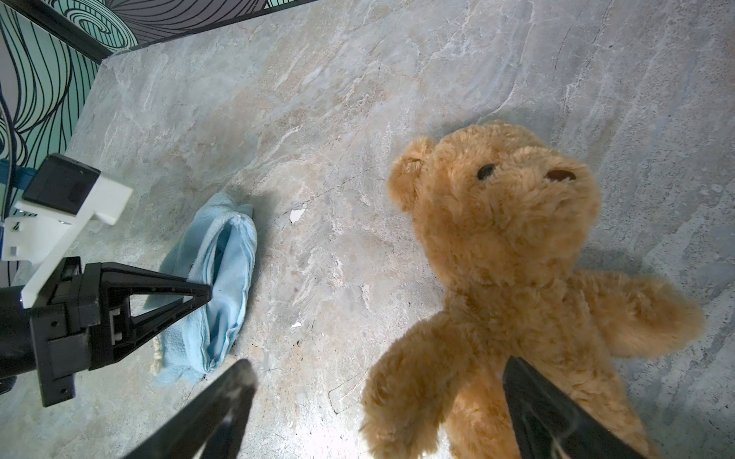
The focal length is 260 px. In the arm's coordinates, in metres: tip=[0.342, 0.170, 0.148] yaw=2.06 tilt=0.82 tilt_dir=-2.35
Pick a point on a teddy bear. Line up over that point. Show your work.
Teddy bear: at (501, 201)
Going straight down, the gripper lands at: (396, 358)
Offset right in the picture ≈ 0.057 m
Offset up in the picture ≈ 0.074 m
Picture right, in the arm's axes = (cos(yaw), sin(yaw)) = (cos(2.06), sin(2.06)) = (-0.470, 0.883)
Picture up, in the arm's axes = (-sin(yaw), cos(yaw)) = (-0.883, -0.470)
Move = offset right × picture right + offset up × picture up = 0.057 × (-0.470, 0.883) + 0.074 × (-0.883, -0.470) = (-0.092, 0.016) m
New position = tip + move = (0.342, 0.170) + (-0.092, 0.016) = (0.250, 0.186) m
Length of the move = √((-0.092)² + 0.016²) = 0.093 m
Lined up before moving (within 0.02 m)? 0.093 ≥ 0.02, so no
